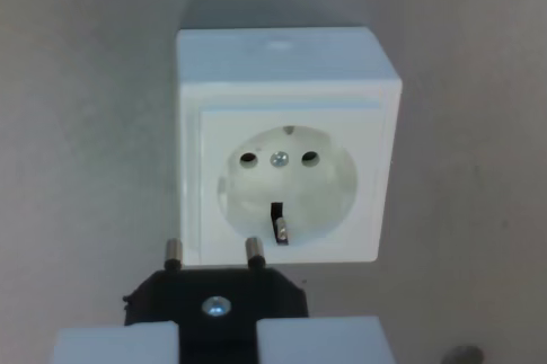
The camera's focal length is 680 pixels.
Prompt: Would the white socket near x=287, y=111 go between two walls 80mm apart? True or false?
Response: True

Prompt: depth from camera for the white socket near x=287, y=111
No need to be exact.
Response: 185mm

